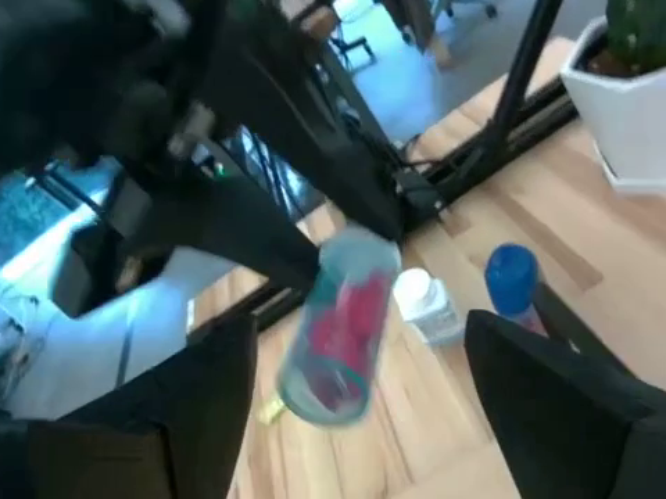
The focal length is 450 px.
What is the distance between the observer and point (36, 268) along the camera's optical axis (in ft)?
14.37

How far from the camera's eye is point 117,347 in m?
2.82

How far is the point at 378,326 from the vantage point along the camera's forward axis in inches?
5.11

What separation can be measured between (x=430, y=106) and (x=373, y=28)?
4.677ft

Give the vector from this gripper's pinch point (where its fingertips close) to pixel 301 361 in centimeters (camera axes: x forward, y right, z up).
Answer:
(1.1, -1.5, -1.0)

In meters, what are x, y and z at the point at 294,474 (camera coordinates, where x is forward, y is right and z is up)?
(0.471, -0.041, -0.239)

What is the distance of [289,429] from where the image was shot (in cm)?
51.5

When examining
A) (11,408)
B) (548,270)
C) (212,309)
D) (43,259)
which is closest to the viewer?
(548,270)

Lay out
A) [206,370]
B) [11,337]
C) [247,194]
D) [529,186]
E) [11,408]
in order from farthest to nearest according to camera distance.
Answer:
[11,337] > [11,408] > [529,186] > [247,194] > [206,370]

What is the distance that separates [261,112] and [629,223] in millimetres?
441

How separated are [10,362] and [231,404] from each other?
13.916 feet

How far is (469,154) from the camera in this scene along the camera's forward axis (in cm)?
60.0

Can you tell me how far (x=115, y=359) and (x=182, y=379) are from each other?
3056 mm

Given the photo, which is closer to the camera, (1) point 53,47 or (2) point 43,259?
(1) point 53,47

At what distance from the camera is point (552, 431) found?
0.240 feet

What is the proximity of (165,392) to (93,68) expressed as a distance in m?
0.11

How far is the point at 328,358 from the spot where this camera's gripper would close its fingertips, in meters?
0.01

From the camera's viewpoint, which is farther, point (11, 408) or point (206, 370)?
point (11, 408)

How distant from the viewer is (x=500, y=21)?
102.21 inches

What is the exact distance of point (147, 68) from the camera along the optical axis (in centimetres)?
13.6

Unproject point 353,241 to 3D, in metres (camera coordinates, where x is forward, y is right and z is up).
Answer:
(0.147, 0.006, 0.002)

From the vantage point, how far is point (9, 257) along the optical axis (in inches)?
169.60

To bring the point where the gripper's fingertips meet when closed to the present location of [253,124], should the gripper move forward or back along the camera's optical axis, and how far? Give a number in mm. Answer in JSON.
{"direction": "forward", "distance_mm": 21}

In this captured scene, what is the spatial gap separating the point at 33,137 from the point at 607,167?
19.98 inches

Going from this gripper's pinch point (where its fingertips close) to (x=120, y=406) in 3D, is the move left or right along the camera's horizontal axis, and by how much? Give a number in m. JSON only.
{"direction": "left", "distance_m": 0.036}

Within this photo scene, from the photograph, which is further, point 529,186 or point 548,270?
point 529,186

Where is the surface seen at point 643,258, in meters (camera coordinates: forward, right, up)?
(0.415, 0.282, -0.008)
